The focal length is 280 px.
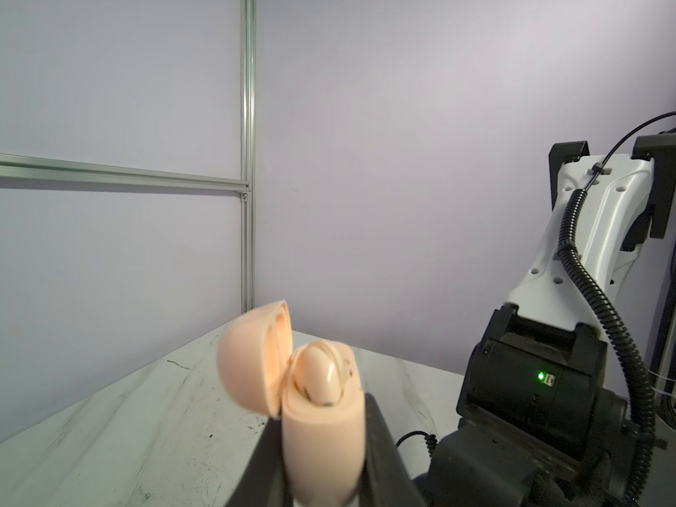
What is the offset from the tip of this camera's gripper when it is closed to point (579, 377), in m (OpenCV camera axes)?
(0.159, 0.025, 0.094)

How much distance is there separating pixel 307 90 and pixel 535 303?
2.493 feet

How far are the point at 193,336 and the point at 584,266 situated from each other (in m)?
0.829

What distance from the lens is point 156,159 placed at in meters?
0.602

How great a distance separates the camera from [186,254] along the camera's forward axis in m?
0.714

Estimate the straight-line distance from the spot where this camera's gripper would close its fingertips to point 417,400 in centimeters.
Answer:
56.7

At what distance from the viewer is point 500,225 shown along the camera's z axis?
67.9 centimetres

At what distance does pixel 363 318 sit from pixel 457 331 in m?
0.251

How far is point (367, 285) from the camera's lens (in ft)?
2.678

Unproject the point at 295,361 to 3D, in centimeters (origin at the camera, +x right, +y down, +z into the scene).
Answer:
(-1.1, 2.7, 7.6)

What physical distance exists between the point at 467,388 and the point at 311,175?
0.691 metres

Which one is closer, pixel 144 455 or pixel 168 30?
pixel 144 455

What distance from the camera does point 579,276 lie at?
0.219 meters

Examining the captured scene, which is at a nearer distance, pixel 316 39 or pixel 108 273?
pixel 108 273

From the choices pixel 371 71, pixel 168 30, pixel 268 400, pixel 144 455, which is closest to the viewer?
pixel 268 400

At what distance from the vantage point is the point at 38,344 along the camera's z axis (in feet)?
1.499

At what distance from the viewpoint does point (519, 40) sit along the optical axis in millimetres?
609

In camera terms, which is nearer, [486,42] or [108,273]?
[108,273]

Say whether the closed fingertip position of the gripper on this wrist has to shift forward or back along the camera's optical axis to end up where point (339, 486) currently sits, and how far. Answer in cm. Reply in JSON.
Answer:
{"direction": "back", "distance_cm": 3.0}

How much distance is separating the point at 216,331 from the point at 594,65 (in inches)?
40.67

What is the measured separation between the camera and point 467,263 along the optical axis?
28.24 inches

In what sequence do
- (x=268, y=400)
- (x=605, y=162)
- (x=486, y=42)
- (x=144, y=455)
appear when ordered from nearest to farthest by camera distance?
1. (x=268, y=400)
2. (x=605, y=162)
3. (x=144, y=455)
4. (x=486, y=42)

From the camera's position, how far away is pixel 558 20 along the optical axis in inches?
22.96

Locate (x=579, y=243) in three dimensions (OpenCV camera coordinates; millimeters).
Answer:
(197, -7, 241)

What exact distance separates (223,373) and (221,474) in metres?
0.436

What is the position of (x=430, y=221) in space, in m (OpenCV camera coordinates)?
(0.232, -0.077, 0.731)

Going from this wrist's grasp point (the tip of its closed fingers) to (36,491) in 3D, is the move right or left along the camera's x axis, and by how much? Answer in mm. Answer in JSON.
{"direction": "left", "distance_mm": 382}
